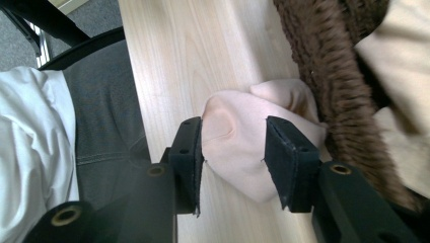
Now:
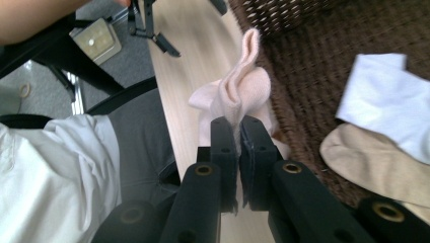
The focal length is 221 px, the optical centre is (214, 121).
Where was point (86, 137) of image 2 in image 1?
[28, 97]
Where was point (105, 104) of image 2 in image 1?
[64, 58]
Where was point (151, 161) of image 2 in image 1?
[119, 133]
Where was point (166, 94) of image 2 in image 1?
[136, 42]
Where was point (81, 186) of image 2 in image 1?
[15, 165]
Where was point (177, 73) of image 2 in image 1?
[153, 10]
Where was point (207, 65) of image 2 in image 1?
[196, 0]
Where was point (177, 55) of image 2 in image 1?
out of view
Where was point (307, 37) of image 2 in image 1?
out of view
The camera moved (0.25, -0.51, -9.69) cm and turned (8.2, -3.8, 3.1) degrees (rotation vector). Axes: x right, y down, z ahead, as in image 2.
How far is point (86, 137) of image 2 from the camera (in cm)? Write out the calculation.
In image 1: (28, 97)
Lens distortion: small
With the camera's turn undone = (28, 97) rotated by (-8.2, 3.8, -3.1) degrees = (52, 138)
Disparity in x = 52 - 86 = -34 px
Pixels from centre = 52 - 214 = -162 px
Depth = (focal length * move right - pixels from centre * move ahead) / disparity = (221 * 0.25 - (-162) * (-9.69)) / (-34) = (55.25 - 1569.78) / (-34) = -1514.53 / (-34) = 44.5 cm
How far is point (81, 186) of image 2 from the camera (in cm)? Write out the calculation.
In image 1: (15, 165)
Lens distortion: small
With the camera's turn undone = (15, 165) rotated by (-8.2, 3.8, -3.1) degrees = (36, 206)
Disparity in x = 36 - 81 = -45 px
Pixels from centre = 36 - 214 = -178 px
Depth = (focal length * move right - pixels from centre * move ahead) / disparity = (221 * 0.25 - (-178) * (-9.69)) / (-45) = (55.25 - 1724.82) / (-45) = -1669.57 / (-45) = 37.1 cm
